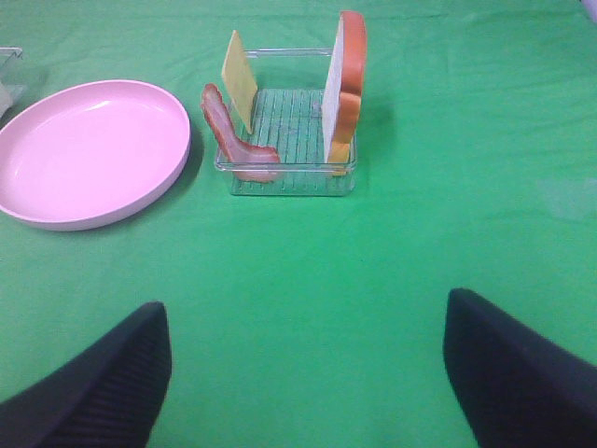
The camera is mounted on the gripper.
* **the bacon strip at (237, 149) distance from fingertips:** 14 in
